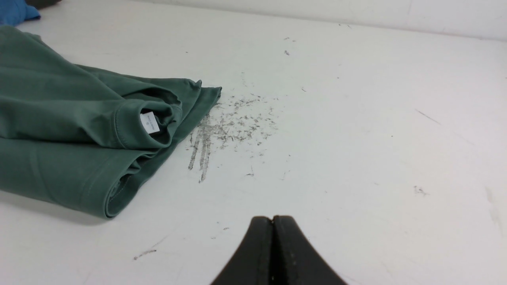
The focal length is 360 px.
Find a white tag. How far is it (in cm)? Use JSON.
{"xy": [149, 122], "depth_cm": 34.3}
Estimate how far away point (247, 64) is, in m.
0.558
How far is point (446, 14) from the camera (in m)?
0.714
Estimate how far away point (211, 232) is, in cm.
29.2
